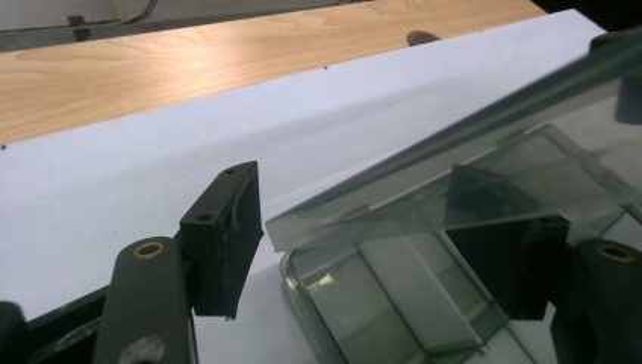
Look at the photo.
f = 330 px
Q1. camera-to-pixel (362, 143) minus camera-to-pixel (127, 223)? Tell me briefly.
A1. 2.4 inches farther.

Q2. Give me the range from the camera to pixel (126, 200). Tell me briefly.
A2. Approximately 6.5 inches.

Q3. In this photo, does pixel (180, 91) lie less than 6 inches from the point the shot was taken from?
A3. no

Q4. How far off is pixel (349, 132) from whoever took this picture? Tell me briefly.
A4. Close to 8.7 inches.

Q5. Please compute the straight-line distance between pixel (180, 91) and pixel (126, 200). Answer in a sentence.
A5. It comes to 4.1 inches.

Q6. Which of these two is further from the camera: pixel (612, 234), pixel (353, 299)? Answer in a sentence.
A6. Pixel (612, 234) is deeper.

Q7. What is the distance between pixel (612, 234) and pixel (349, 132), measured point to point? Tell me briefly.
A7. Estimated: 6.7 inches.

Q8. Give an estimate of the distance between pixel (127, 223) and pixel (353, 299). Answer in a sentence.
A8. I'd say 4.6 inches.

